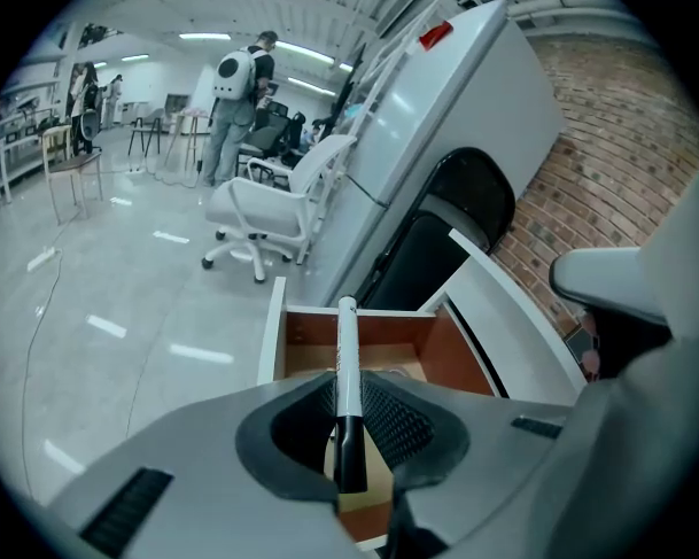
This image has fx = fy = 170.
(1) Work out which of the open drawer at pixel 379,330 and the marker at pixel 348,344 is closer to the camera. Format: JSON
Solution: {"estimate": "marker"}
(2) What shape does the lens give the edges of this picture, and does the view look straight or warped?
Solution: Dark rounded corners; warped, fisheye-like view
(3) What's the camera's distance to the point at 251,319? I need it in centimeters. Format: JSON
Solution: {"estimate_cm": 75.1}
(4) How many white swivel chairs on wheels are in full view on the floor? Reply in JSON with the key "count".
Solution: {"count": 1}
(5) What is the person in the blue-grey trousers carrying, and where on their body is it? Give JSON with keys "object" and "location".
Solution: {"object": "white backpack", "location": "on their back"}
